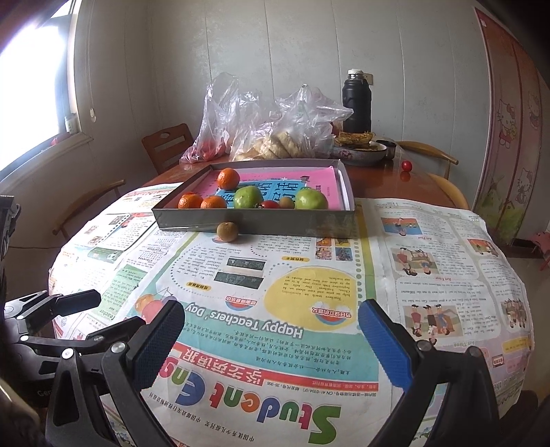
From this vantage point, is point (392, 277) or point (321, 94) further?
point (321, 94)

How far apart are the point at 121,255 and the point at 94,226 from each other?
237mm

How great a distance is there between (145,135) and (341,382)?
5.192 feet

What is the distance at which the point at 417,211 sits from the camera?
0.962 feet

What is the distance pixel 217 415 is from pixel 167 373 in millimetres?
55

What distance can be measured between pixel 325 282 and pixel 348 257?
4.8 cm

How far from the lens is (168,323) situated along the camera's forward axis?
0.294 feet

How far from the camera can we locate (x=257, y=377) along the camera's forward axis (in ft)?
0.435

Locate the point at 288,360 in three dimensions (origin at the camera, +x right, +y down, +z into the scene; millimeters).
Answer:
(12, 92, 142)

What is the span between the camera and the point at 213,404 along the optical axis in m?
0.114

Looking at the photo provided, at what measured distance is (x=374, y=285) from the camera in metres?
0.194

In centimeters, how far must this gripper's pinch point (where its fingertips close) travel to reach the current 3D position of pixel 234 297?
8.1

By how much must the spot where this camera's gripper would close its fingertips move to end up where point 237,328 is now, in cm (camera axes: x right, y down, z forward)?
(-3.2, 3.9, 3.9)

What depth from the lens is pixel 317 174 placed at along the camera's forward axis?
41.4 centimetres

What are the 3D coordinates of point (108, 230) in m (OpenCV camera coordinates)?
(-0.347, -0.020, 0.345)

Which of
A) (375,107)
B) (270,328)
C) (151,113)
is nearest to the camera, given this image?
(270,328)

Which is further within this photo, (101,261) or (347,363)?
(101,261)

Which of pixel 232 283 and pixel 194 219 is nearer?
pixel 232 283

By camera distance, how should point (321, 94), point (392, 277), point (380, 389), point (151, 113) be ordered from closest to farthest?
point (380, 389) < point (392, 277) < point (321, 94) < point (151, 113)

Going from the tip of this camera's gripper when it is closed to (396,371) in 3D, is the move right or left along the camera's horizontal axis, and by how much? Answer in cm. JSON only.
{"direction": "right", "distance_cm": 4.8}

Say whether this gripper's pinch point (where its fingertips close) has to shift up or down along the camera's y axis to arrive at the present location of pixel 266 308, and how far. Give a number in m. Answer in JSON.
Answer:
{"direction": "down", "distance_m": 0.026}

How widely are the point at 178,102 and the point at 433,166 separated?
176.9cm

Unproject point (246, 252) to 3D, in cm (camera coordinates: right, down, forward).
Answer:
(-3.2, 1.5, 25.3)

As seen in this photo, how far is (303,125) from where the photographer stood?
0.453 metres

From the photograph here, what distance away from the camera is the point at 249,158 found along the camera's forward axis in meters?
0.462

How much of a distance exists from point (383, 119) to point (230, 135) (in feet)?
3.130

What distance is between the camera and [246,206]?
0.912ft
